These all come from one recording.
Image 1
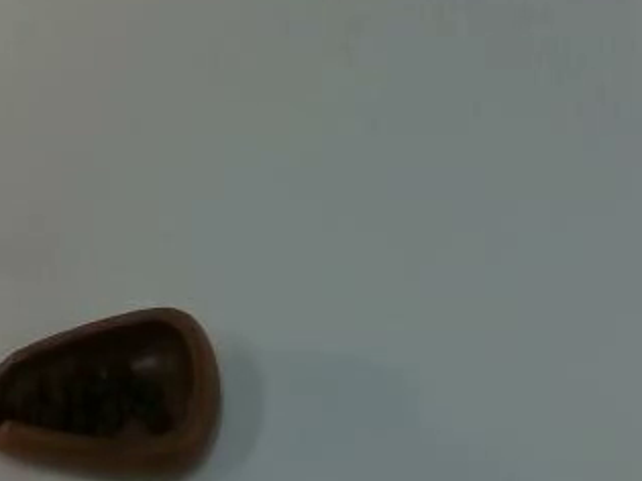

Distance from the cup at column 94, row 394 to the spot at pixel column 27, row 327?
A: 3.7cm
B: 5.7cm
B
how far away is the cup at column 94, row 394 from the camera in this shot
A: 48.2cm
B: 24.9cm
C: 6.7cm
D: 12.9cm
A
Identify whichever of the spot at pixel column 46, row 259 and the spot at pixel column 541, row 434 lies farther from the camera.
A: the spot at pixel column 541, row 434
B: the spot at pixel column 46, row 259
B
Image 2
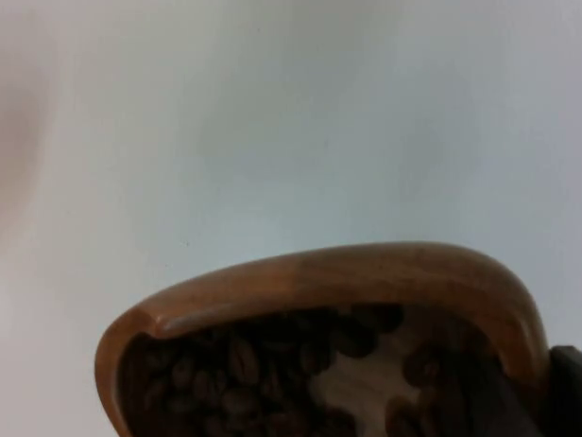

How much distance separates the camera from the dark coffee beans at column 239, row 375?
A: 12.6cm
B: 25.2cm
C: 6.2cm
A
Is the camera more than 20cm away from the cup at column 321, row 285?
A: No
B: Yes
A
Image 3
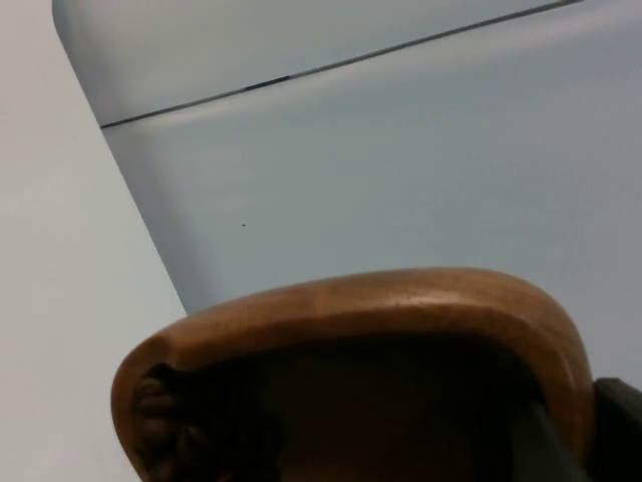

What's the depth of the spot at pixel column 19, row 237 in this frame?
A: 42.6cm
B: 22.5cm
A
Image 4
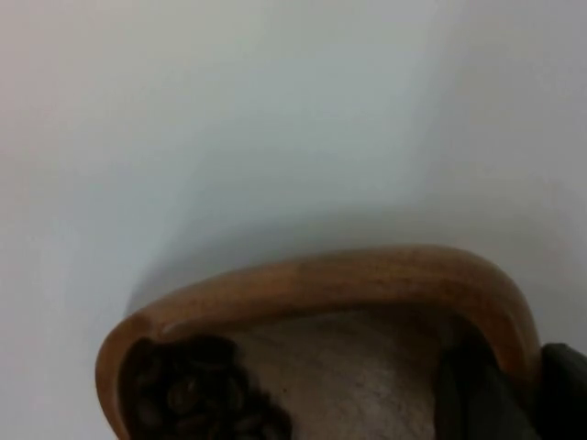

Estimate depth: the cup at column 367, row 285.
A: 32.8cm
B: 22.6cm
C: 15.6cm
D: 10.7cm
D
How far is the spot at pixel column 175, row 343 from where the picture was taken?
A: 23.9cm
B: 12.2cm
B
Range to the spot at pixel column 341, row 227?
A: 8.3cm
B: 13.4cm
B
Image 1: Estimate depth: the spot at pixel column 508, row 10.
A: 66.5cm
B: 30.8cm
A
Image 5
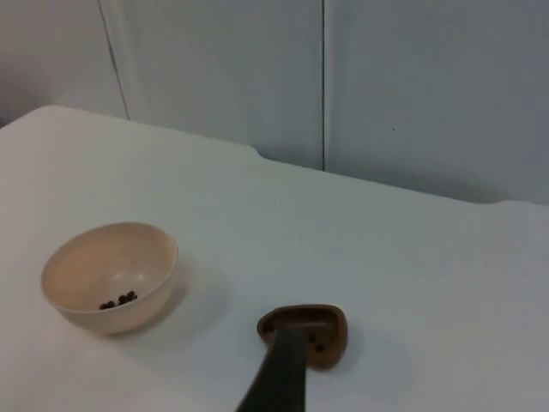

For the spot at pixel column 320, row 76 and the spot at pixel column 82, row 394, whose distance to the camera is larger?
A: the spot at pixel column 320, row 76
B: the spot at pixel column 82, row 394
A
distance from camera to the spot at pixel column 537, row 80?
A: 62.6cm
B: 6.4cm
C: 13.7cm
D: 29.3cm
A
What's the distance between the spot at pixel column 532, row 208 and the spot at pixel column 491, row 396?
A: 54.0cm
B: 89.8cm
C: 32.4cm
C
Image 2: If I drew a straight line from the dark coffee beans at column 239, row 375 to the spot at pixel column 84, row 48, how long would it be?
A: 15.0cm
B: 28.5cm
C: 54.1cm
B
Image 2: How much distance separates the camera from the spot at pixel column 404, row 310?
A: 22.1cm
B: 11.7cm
B
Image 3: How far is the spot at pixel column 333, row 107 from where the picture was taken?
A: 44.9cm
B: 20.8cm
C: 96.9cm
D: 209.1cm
A
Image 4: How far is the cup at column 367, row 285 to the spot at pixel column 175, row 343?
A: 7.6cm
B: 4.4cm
B
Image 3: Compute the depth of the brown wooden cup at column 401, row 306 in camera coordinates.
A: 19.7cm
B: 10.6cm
B
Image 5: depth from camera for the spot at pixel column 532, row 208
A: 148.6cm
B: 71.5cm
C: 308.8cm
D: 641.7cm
B
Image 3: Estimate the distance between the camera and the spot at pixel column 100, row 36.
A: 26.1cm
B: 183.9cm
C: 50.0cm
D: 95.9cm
C
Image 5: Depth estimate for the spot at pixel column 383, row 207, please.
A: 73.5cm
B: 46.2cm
A
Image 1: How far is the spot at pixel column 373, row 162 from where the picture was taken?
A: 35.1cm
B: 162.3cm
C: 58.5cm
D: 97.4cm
C
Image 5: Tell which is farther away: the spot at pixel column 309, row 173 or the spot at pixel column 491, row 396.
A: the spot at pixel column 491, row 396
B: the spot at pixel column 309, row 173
B
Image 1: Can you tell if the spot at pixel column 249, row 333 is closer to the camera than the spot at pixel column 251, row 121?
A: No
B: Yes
B
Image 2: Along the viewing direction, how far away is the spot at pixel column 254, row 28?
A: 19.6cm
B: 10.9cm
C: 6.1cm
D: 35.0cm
D
